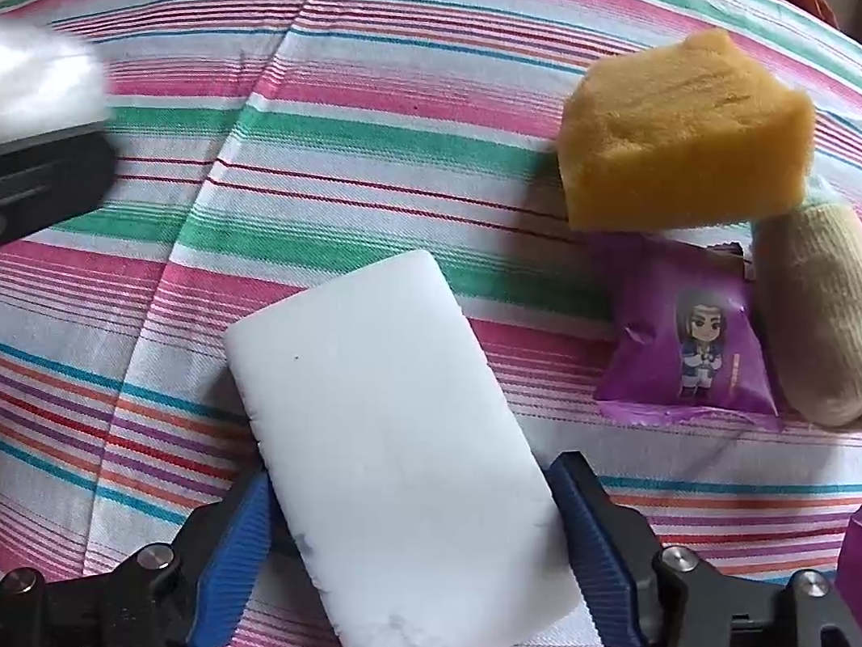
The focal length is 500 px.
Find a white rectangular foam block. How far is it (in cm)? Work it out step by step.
Location: (394, 455)
Edges: (285, 522), (517, 421)
Size in the image = √((517 − 285)² + (522 − 421)²) = 253 px
Physical size ≈ 5.5 cm
Depth = focal length × physical size ÷ size in the image = 500 × 5.5 ÷ 253 = 10.9 cm
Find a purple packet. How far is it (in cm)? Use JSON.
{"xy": [685, 342], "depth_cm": 10.5}
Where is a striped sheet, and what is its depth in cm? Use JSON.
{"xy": [426, 27], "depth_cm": 17.6}
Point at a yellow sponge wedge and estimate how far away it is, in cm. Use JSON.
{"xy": [685, 140], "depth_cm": 10.0}
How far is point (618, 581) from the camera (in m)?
0.072
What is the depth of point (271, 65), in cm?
16.7
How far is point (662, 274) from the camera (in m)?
0.115
